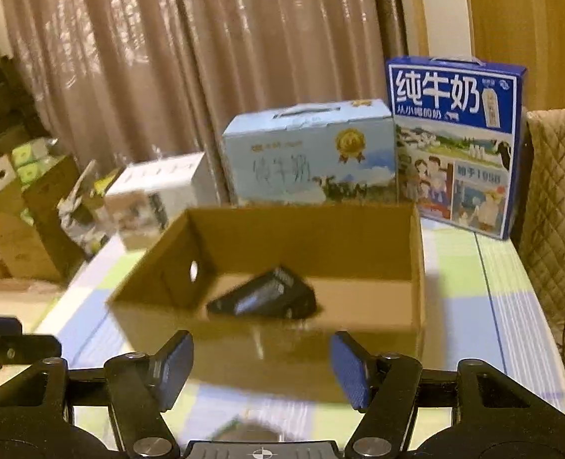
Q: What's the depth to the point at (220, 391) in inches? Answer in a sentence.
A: In camera coordinates, the point at (220, 391) has a depth of 17.1 in.
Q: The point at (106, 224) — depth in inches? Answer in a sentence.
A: The range from the camera to the point at (106, 224) is 49.8 in.
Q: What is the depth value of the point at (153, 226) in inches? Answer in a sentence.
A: In this image, the depth of the point at (153, 226) is roughly 28.3 in.
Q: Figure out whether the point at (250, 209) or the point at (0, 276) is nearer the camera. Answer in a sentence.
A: Between the point at (0, 276) and the point at (250, 209), the lens is nearest to the point at (250, 209).
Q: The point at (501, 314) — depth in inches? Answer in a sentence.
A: In camera coordinates, the point at (501, 314) has a depth of 18.1 in.
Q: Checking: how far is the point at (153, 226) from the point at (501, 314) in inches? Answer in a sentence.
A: Between the point at (153, 226) and the point at (501, 314), the distance is 25.1 in.
